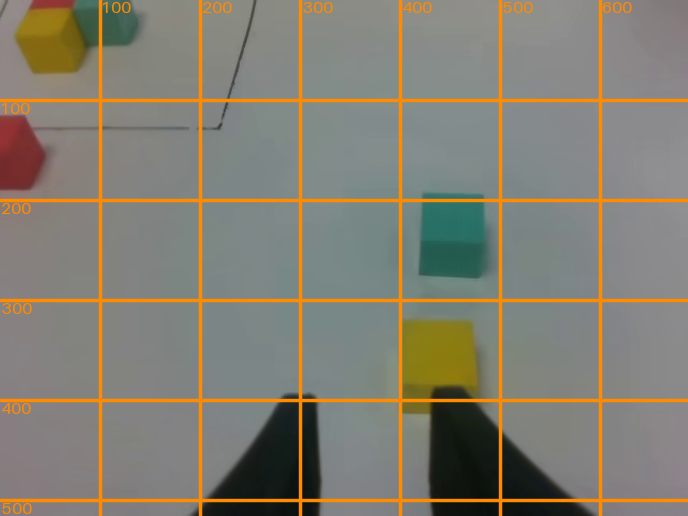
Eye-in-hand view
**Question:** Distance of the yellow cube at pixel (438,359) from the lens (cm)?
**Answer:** 36.1 centimeters

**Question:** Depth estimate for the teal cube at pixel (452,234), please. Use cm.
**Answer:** 40.9 centimeters

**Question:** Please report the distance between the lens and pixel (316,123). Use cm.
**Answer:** 53.4 centimeters

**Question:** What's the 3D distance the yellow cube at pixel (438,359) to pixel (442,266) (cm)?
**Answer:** 8.3 centimeters

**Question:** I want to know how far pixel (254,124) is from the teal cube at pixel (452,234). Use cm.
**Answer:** 21.3 centimeters

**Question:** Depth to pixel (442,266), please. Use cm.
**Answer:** 42.6 centimeters

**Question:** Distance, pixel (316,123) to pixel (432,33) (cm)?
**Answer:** 15.6 centimeters

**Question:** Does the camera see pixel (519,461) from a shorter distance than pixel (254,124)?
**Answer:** yep

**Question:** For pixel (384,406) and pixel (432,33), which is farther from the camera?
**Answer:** pixel (432,33)

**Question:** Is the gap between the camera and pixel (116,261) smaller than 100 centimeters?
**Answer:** yep

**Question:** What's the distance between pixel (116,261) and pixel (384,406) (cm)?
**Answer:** 21.1 centimeters

